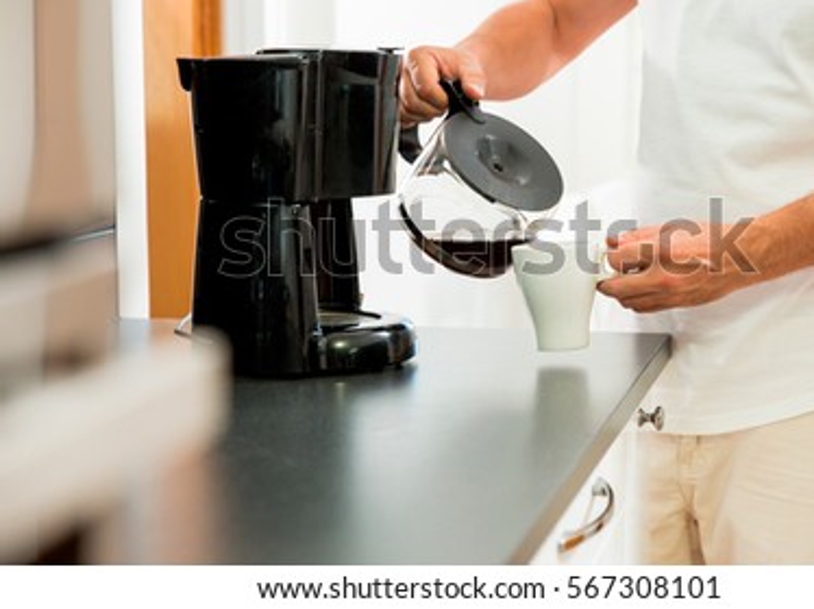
Q1. Let's figure out how wide the glass coffee carafe at x=475, y=188 is. (Unit: centimeters) Return JSON.
A1. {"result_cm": 16}

Q2. Can the hand, opened 10 cm, get around the black coffee maker at x=292, y=207? Return JSON.
A2. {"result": false}

Q3. Work out how long the black coffee maker at x=292, y=207 is. (Unit: centimeters) Return JSON.
A3. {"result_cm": 30}

Q4. I want to know how far the khaki pants at x=786, y=488 is from the camera. (Unit: centimeters) Return JSON.
A4. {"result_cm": 230}

Q5. camera to the glass coffee carafe at x=475, y=188 distance pls
(Unit: centimeters) Return JSON.
A5. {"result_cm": 210}

Q6. Would a ruler show the white ceramic mug at x=560, y=290 as wider than 12 cm? Return JSON.
A6. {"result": false}

